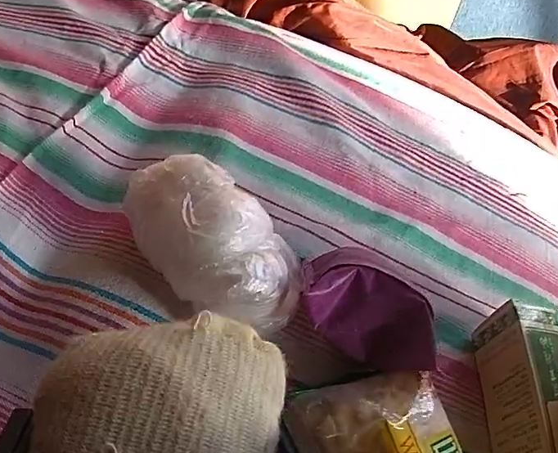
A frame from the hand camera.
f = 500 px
Which is farther away in this picture, point x=527, y=266 or the green box at x=521, y=393?
Answer: Point x=527, y=266
Which is farther away in this picture, the rust-brown blanket at x=329, y=1 or the cream knitted hat at x=157, y=450?
Answer: The rust-brown blanket
Which is farther away in this picture, the purple pouch at x=366, y=307 or point x=159, y=356?
Answer: The purple pouch at x=366, y=307
Which is farther away in this picture, point x=267, y=239 or point x=186, y=136?
Answer: Point x=186, y=136
Which is farther away in this picture, point x=65, y=419 or point x=6, y=399?
Answer: Point x=6, y=399
From this vantage point, how far off is the yellow snack bag at x=419, y=450 in meters?
Answer: 0.146 m
